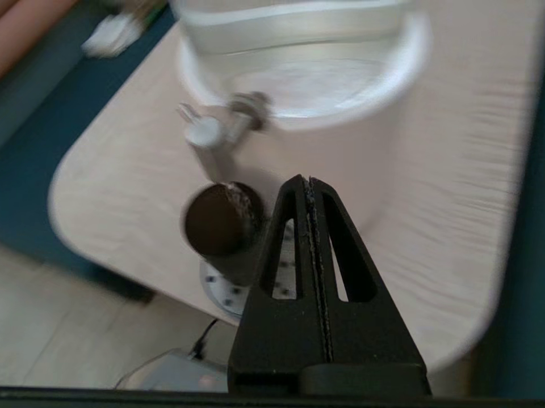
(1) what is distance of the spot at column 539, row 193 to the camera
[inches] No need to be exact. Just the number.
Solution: 31
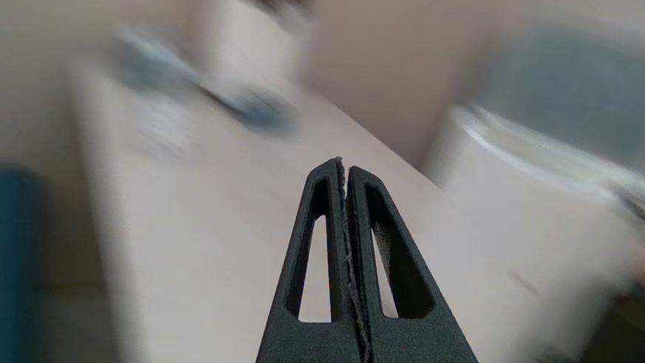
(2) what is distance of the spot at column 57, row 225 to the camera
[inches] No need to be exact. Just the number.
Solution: 51
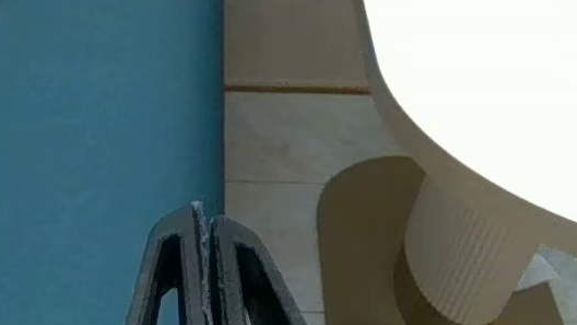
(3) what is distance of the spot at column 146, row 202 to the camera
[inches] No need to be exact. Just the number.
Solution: 30
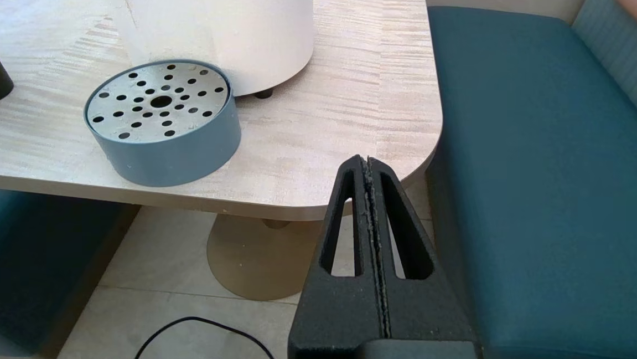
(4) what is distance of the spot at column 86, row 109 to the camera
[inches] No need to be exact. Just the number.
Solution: 12
